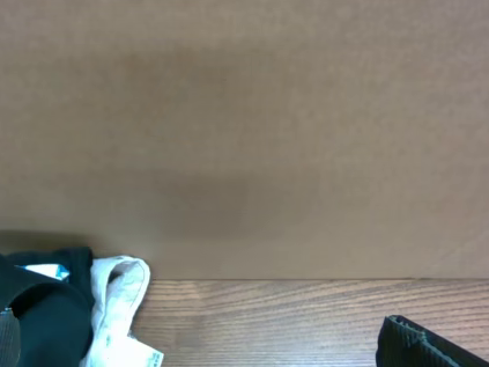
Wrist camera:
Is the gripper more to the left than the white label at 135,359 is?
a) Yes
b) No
b
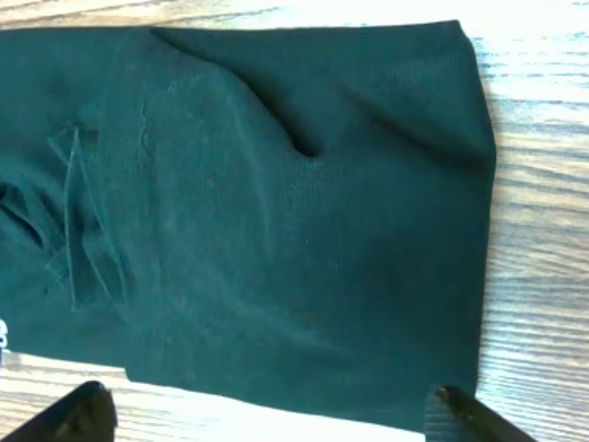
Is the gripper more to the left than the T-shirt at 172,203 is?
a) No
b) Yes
a
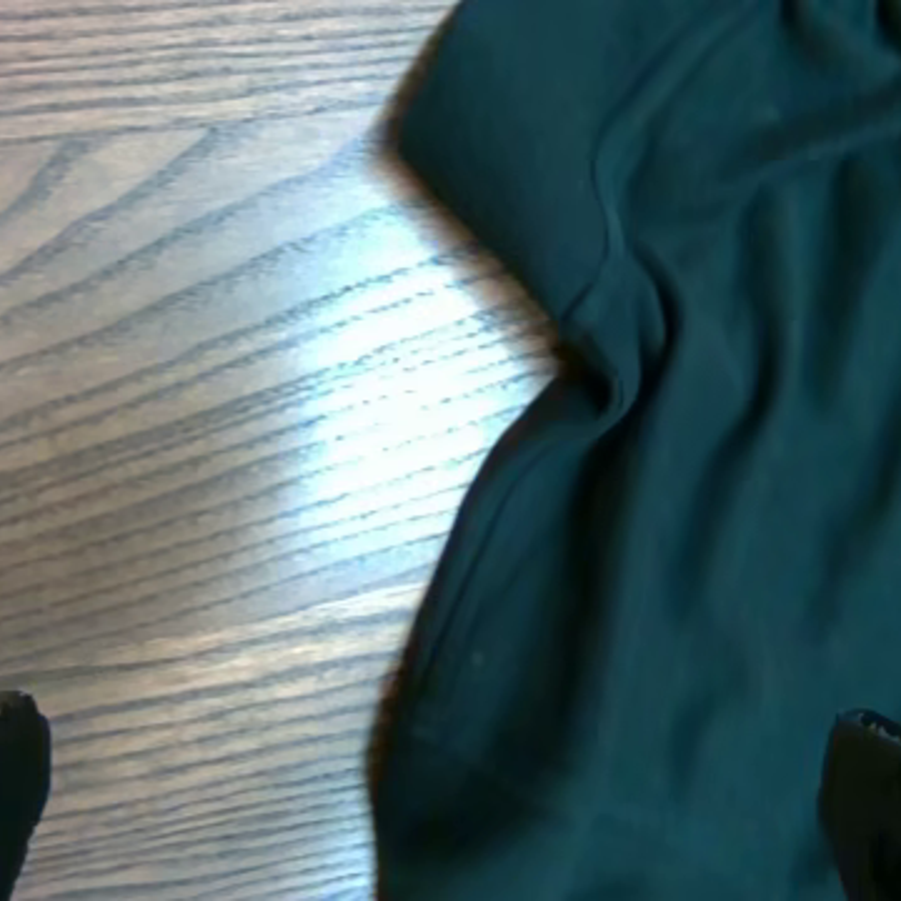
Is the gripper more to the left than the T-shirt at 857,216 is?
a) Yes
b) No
a
